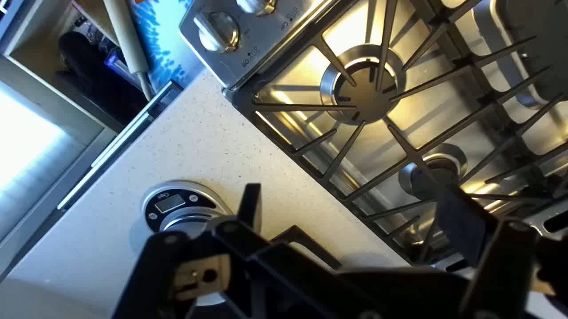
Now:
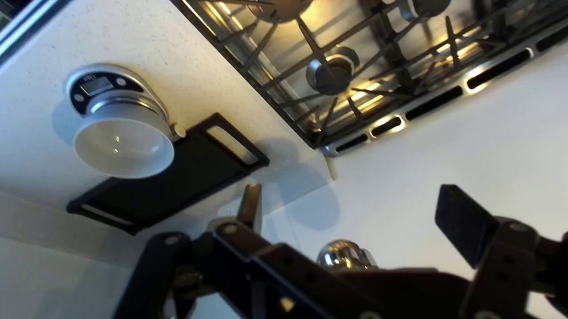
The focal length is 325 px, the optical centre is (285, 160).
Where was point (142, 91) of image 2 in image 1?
[214, 207]
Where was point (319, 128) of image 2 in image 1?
[421, 241]
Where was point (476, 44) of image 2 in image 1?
out of view
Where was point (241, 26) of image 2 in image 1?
[320, 132]
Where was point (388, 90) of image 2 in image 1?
[511, 192]
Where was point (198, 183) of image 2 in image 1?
hidden
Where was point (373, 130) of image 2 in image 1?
hidden
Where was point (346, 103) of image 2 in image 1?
hidden
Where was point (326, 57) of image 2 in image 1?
[424, 158]
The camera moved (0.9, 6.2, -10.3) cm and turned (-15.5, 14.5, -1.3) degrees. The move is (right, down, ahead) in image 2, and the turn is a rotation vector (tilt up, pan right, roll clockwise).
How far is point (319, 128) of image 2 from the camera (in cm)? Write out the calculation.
In image 1: (421, 241)
Lens distortion: small
With the camera's turn undone = (421, 241) rotated by (15.5, -14.5, 1.3) degrees = (328, 151)
Parallax in y = 151 − 128 = 23 px
Pixels from centre = 151 − 160 = -9 px
Depth = (focal length × move down − pixels from centre × move ahead) ÷ parallax = (325 × 6.2 − (-9) × (-10.3)) ÷ 23 = (2015 − 92.7) ÷ 23 = 1922.3 ÷ 23 = 83.6 cm
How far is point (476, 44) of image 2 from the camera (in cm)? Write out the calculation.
In image 1: out of view, so can't triangulate
Estimated depth ≈ 73.8 cm
